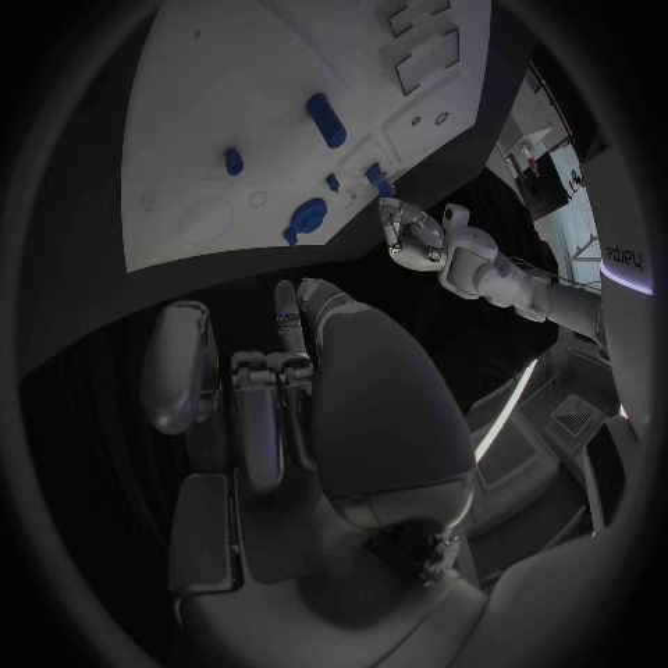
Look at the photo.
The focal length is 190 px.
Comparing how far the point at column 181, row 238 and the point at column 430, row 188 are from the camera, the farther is the point at column 430, row 188.
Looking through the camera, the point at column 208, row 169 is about 0.103 metres away.
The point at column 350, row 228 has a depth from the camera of 0.425 metres.
